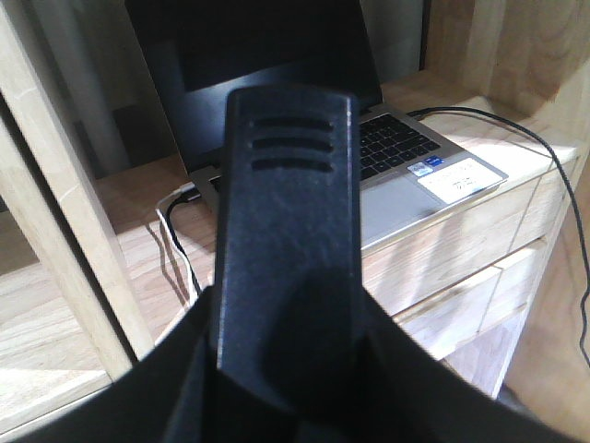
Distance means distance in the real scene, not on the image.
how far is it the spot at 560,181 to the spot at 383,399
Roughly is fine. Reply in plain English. The distance of the spot at 560,181 from the spot at 383,399 is about 62 cm.
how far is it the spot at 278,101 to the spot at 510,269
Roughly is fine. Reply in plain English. The distance of the spot at 278,101 from the spot at 510,269 is about 65 cm.
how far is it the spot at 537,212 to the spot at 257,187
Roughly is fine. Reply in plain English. The distance of the spot at 537,212 from the spot at 257,187 is about 62 cm.
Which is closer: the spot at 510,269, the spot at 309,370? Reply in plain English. Of the two, the spot at 510,269 and the spot at 309,370, the one nearest the camera is the spot at 309,370.
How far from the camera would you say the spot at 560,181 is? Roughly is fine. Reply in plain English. Measured from the camera, the spot at 560,181 is 60 cm away.
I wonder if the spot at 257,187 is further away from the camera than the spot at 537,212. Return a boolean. false
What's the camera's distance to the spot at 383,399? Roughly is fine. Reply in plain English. The scene depth at the spot at 383,399 is 9 cm.
